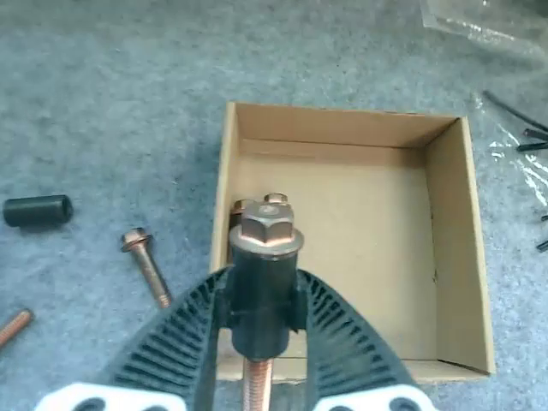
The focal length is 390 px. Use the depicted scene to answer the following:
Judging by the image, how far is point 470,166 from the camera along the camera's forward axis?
23.5 cm

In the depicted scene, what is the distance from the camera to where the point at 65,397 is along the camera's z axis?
6.9 cm

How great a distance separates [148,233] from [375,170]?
16.5 cm

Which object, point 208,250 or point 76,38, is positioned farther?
point 76,38

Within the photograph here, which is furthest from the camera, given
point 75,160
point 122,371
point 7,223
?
point 75,160

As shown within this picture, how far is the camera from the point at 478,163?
0.29 metres

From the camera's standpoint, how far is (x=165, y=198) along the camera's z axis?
26.5 cm

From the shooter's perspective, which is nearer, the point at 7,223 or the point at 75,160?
the point at 7,223

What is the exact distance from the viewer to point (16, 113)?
27.2cm

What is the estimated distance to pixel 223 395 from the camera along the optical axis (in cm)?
23.4

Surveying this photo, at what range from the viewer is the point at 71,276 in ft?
0.80

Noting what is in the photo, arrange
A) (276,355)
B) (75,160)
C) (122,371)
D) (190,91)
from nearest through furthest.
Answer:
(122,371), (276,355), (75,160), (190,91)

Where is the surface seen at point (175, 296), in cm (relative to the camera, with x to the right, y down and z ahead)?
(-6.9, 5.8, 24.7)

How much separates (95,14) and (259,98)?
0.472 ft

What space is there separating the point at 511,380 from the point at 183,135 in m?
0.28

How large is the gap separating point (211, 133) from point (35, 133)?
121 mm

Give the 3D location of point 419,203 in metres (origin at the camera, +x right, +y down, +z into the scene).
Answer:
(0.098, -0.002, 0.279)

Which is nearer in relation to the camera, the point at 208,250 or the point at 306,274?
the point at 306,274

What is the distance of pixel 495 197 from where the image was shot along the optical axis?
0.945 feet

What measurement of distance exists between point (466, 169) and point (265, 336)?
180mm

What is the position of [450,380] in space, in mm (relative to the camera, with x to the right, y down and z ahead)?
(87, 91, 201)

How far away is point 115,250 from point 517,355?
10.83 inches

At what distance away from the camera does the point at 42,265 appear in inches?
9.65
